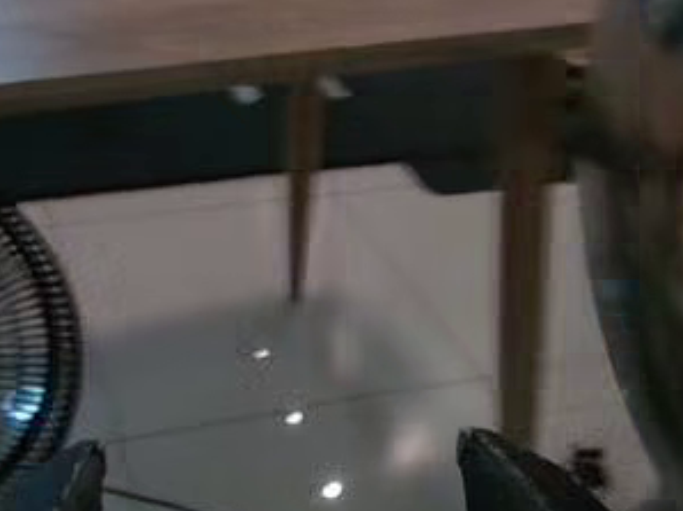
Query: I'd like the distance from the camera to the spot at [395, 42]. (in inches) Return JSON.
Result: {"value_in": 21.3}
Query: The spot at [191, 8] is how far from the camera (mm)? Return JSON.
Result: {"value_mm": 540}
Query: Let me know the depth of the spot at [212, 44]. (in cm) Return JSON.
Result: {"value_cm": 49.9}
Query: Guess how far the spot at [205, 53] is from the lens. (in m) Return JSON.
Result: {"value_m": 0.487}
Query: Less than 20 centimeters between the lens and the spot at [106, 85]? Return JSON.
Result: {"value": false}
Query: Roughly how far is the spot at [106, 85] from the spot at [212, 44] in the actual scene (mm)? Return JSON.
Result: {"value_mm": 65}
